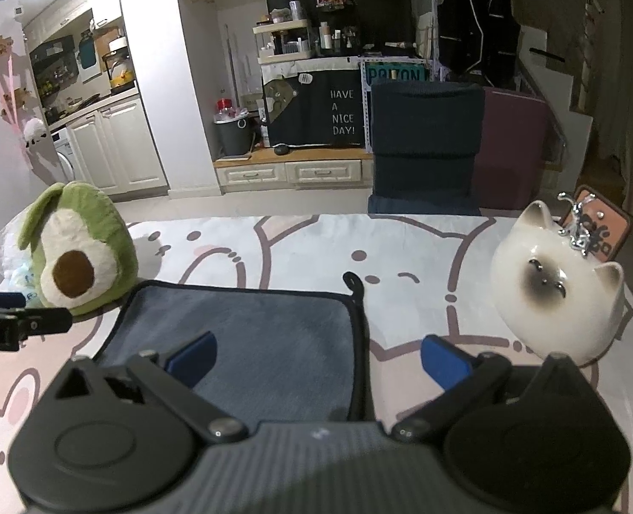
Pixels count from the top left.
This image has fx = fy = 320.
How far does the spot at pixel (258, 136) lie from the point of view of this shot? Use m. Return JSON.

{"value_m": 2.1}

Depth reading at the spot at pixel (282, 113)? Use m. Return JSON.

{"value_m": 1.9}

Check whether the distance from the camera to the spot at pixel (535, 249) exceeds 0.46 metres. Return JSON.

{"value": false}

